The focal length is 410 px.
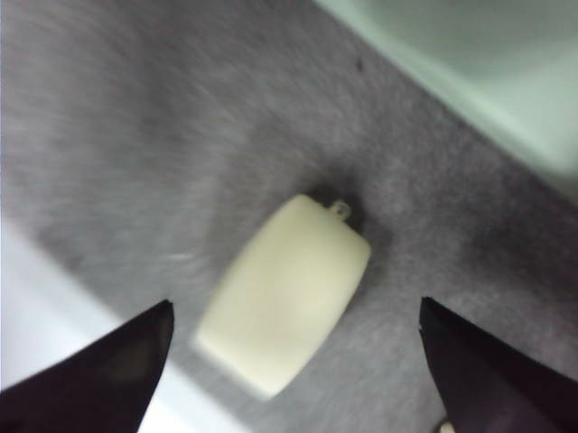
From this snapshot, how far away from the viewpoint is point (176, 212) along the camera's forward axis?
0.536ft

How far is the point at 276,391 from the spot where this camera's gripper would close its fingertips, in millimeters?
25

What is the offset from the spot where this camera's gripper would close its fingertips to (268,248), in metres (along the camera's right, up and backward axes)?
(-0.009, 0.020, 0.002)

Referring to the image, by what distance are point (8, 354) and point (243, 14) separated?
0.621ft

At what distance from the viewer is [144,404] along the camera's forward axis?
10.5cm

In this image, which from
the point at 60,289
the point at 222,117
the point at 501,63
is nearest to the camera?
the point at 501,63

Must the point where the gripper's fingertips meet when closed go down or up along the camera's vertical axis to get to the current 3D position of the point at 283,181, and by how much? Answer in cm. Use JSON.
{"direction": "up", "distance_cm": 4.2}

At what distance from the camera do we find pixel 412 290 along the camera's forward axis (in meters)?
0.15

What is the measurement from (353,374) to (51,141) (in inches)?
6.12

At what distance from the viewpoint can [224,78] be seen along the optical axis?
150 mm

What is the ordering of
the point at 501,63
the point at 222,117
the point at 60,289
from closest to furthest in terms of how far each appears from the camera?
1. the point at 501,63
2. the point at 222,117
3. the point at 60,289

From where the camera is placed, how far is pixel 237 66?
0.15 metres

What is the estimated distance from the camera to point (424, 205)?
14.2cm

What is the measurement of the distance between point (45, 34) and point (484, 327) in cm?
20.2

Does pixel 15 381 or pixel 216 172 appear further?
pixel 15 381

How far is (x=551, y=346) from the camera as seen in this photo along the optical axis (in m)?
0.14

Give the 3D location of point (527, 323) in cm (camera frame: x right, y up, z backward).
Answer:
(8.0, -3.8, -14.2)

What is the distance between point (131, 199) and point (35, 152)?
0.05 metres

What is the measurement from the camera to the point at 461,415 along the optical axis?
9.8 cm

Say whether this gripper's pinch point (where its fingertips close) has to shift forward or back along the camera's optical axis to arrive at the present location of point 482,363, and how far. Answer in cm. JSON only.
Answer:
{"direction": "back", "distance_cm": 3.6}

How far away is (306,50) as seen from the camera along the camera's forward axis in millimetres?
142

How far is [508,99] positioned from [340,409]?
0.422 ft

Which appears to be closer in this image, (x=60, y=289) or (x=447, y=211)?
(x=447, y=211)

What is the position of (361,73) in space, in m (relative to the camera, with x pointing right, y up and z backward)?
(0.022, 0.048, -0.139)

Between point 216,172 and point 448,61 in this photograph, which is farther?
point 216,172

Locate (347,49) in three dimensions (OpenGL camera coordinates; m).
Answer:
(0.017, 0.057, -0.139)
